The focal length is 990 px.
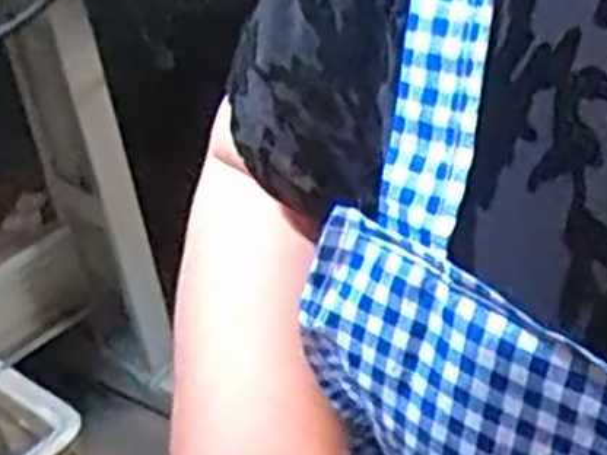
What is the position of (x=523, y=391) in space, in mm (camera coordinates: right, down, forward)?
(53, 40, 240)

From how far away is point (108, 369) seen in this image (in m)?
1.211

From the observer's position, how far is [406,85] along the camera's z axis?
0.260 m

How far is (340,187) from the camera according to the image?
0.364 meters

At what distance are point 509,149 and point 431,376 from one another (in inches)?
2.49

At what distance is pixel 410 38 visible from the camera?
0.840ft

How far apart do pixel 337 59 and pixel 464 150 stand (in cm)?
9.2

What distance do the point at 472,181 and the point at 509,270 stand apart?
0.025 m

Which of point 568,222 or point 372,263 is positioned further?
point 372,263

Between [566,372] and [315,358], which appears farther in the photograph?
[315,358]

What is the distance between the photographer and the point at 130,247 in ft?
3.614

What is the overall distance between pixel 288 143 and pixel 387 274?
118 mm

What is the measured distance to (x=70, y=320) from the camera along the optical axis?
1.197 metres

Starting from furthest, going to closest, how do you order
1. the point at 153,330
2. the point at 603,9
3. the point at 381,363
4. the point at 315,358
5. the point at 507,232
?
the point at 153,330 → the point at 315,358 → the point at 381,363 → the point at 507,232 → the point at 603,9

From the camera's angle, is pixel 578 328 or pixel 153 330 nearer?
pixel 578 328

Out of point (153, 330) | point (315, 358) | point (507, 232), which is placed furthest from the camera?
point (153, 330)

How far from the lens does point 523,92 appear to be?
23.5 cm

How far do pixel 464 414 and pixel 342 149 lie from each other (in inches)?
5.11

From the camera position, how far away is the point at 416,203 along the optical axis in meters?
0.258

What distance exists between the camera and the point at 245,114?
386 millimetres

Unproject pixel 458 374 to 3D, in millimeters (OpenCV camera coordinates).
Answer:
(39, 37, 250)

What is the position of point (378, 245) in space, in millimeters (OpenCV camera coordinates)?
(21, 5, 269)

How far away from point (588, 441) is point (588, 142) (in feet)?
0.233
